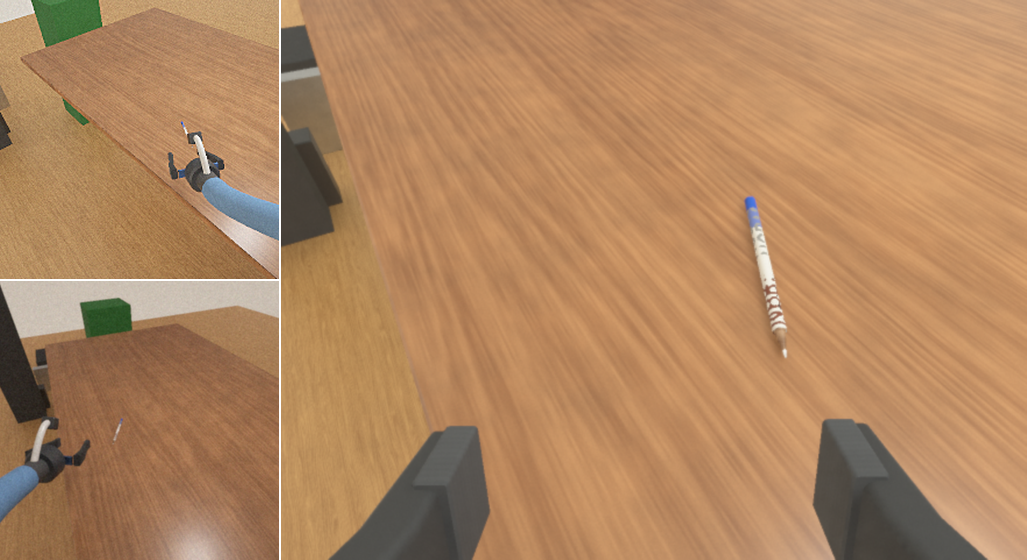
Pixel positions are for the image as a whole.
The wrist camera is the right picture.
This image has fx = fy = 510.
[request] Which one is less deep in the scene, the point at x=288, y=164 or the point at x=863, y=1?
[reply] the point at x=863, y=1
[request] What is the Euclidean distance between the pen at pixel x=766, y=275 and the point at x=288, y=164? Give it in millimeters.
[reply] 1758 mm
[request] Give the 3D distance separating the point at x=901, y=99 and the point at x=863, y=1. Give it in millimeters.
[reply] 296 mm
[request] Compute the depth of the pen at pixel x=766, y=275 in camera coordinates. Give it in millimeters.
[reply] 306 mm
[request] i need the depth for the point at x=557, y=195
Give it in millimeters.
[reply] 372 mm
[request] What depth would a depth sensor at the camera report for the point at x=901, y=99? Give it in millimeters.
[reply] 488 mm
[request] how far away is the point at x=472, y=183 from the camera in this shot
Give it in millimeters.
[reply] 381 mm
[request] Compute the depth of the point at x=675, y=429 in camera coordinates. Give it in millimeters.
[reply] 241 mm
